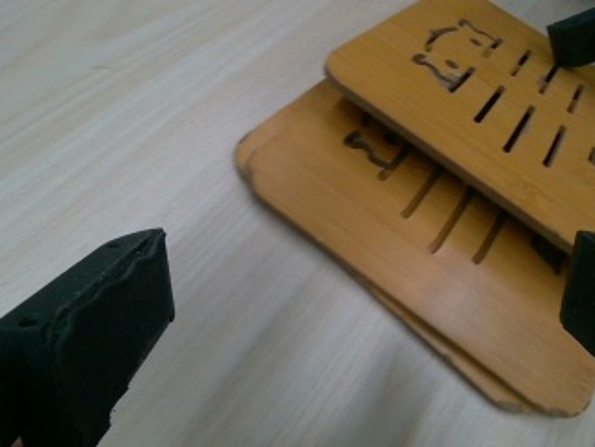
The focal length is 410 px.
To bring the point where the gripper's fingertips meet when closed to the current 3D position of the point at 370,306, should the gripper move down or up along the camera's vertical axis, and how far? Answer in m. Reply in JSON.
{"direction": "down", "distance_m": 0.021}

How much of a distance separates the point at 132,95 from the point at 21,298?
86 millimetres

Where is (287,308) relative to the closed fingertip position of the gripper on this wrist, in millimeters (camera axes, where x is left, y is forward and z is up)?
(22, 23, -21)

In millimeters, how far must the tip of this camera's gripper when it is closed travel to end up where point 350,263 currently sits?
25

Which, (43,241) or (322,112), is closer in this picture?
(43,241)

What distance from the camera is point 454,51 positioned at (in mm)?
174

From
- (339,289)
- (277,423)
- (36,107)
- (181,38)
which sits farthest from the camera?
(181,38)

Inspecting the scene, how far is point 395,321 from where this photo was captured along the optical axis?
0.136m

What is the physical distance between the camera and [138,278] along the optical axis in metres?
0.076

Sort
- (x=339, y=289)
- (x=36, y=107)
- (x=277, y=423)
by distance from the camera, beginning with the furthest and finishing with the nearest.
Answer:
(x=36, y=107) > (x=339, y=289) > (x=277, y=423)

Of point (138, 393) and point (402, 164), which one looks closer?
point (138, 393)

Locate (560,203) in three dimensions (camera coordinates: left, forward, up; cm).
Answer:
(-9.4, 13.6, 0.7)

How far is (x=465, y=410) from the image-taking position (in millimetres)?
125

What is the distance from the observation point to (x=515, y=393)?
12.4cm

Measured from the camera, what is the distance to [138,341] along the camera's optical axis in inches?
3.00

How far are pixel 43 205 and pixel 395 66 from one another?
13.8cm

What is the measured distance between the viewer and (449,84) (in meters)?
0.160

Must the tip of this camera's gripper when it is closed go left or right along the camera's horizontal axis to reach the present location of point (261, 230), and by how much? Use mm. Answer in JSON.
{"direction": "left", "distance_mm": 31}

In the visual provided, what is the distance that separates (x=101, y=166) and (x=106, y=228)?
1.00 inches

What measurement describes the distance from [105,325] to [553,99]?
0.632 ft

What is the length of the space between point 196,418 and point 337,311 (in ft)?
0.174

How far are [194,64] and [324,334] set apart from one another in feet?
0.418

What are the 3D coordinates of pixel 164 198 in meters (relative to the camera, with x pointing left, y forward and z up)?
(0.047, 0.149, 0.009)

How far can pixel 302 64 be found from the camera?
0.186 m

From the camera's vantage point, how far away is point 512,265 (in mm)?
142

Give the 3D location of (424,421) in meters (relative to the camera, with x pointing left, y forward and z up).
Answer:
(-0.040, 0.122, -0.062)

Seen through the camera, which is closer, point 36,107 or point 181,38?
point 36,107
